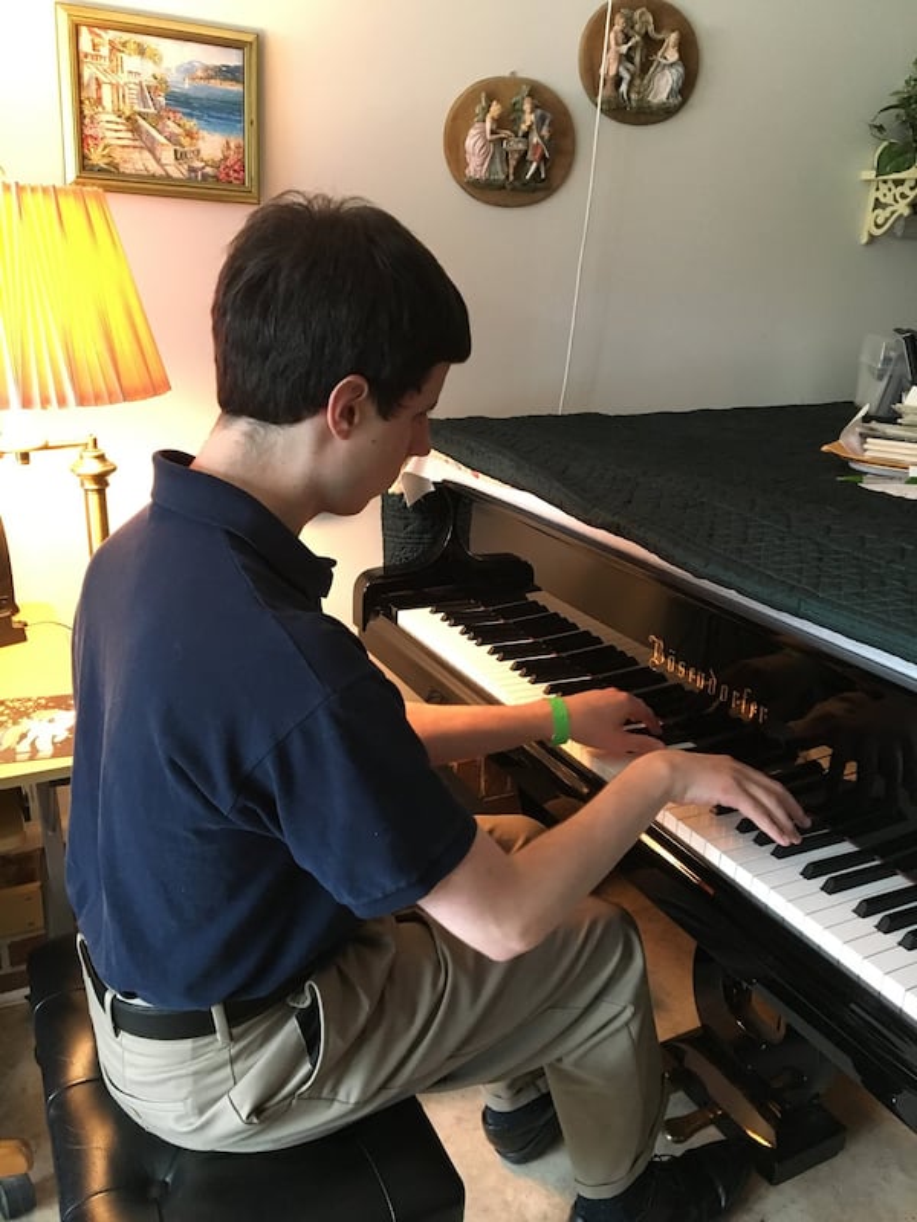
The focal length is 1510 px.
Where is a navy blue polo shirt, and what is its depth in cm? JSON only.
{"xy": [233, 759], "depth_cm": 138.8}
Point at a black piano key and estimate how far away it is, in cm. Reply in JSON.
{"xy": [610, 680], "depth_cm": 199.7}
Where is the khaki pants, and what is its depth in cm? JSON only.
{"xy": [427, 1040], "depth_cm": 164.1}
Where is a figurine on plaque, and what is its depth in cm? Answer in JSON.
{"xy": [509, 141], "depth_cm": 255.5}
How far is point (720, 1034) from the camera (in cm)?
214.8
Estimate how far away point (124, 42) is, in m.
2.234
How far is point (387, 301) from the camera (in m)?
1.429
